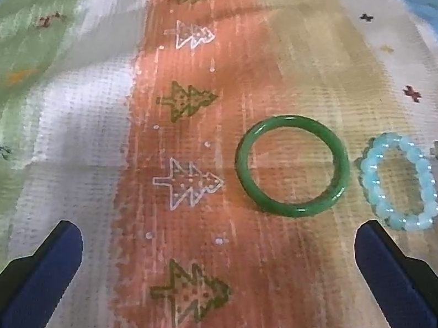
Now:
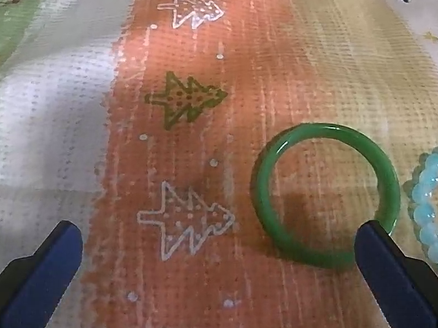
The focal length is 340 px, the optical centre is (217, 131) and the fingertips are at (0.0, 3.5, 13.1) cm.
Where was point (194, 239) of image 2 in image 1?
[194, 196]
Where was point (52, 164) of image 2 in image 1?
[87, 147]
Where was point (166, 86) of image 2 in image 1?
[171, 91]
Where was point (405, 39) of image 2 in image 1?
[363, 52]
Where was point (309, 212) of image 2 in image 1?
[279, 179]
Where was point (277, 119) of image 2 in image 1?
[254, 113]
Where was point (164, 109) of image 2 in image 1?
[171, 108]
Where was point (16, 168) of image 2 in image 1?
[58, 150]
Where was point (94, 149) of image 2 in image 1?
[119, 135]
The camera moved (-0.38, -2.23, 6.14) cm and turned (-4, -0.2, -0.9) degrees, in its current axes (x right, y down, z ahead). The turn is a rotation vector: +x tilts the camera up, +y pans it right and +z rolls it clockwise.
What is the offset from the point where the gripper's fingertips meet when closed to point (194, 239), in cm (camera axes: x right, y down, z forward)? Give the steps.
Same point in image 1: (194, 196)
Lens distortion: small
With the camera's turn undone = (194, 196) rotated by (4, 0.2, 0.9) degrees = (195, 171)
Parallax in y = 171 - 239 = -68 px
Pixels from centre = 171 - 131 = 40 px
Depth = (focal length × move down - pixels from centre × move ahead) / parallax = (340 × (-2.23) - 40 × 6.14) / (-68) = (-758.2 - 245.6) / (-68) = -1003.8 / (-68) = 14.8 cm
Right of the camera ≈ -1.0 cm
Down from the camera ≈ 4.9 cm
Offset = (right, down, depth) - fingertips = (-1.0, 4.9, 14.8) - (0.0, 3.5, 13.1) = (-1.0, 1.4, 1.7) cm
Between the fingers? maybe
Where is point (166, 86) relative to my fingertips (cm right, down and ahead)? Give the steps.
Same point in image 1: (171, 91)
Lens distortion: small
With the camera's turn undone = (171, 91) rotated by (4, 0.2, 0.9) degrees = (173, 66)
Parallax in y = 66 - 86 = -20 px
Pixels from centre = 66 - 131 = -65 px
Depth = (focal length × move down - pixels from centre × move ahead) / parallax = (340 × (-2.23) - (-65) × 6.14) / (-20) = (-758.2 - (-399.1)) / (-20) = -359.1 / (-20) = 18.0 cm
Right of the camera = (x - centre x) × depth / focal length = (166 - 217) × 18.0 / 340 = -2.7 cm
Down from the camera = (y - centre y) × depth / focal length = (86 - 131) × 18.0 / 340 = -2.4 cm
Offset = (right, down, depth) - fingertips = (-2.7, -2.4, 18.0) - (0.0, 3.5, 13.1) = (-2.7, -5.9, 4.9) cm
Between the fingers? no
